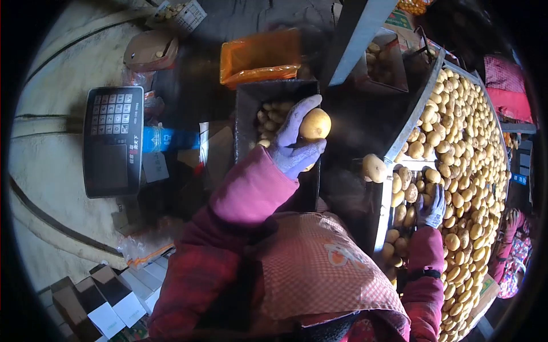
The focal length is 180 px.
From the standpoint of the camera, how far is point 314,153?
227 millimetres

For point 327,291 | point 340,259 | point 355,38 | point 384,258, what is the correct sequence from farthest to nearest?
point 384,258 > point 355,38 > point 340,259 > point 327,291

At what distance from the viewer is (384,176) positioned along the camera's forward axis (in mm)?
323

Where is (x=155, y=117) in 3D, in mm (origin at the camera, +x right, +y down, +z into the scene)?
(-1261, -587, 1421)

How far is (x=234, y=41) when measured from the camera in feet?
1.771

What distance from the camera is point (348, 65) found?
0.361 m

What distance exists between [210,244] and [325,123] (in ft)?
0.830

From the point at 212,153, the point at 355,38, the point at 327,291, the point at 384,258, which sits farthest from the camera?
the point at 212,153

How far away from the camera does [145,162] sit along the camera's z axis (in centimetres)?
118.3

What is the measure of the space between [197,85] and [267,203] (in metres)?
1.489

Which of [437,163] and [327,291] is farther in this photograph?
[437,163]

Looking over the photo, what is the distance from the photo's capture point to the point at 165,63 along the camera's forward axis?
1.239 m

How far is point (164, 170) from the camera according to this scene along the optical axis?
1377mm

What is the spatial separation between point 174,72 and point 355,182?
6.217ft

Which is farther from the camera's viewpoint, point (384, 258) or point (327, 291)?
point (384, 258)

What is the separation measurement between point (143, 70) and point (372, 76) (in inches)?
82.71

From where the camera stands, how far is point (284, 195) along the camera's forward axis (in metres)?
0.247

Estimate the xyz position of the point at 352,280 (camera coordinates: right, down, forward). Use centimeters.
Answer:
(8.5, 11.8, 15.8)

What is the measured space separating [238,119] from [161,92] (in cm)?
160.8

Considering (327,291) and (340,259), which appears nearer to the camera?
(327,291)

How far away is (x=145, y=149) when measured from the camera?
0.368 meters

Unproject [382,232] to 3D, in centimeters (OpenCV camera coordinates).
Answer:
(25.5, 14.1, 35.2)

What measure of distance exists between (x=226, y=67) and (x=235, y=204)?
599 mm
